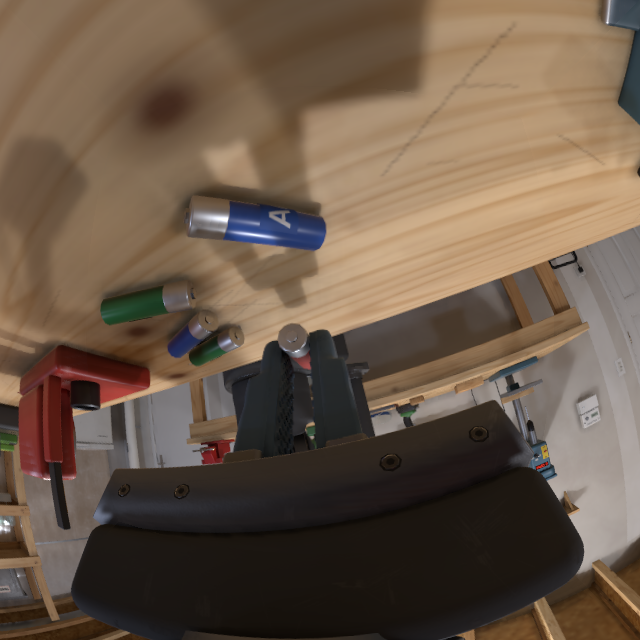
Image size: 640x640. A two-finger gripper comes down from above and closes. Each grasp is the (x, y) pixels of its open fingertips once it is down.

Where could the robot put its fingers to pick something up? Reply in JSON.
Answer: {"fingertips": [[117, 267], [158, 318]]}

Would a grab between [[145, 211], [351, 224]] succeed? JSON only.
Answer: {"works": true}

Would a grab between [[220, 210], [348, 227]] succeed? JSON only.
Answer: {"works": false, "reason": "finger_hits_object"}

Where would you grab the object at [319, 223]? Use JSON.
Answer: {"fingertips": [[242, 243], [272, 177]]}

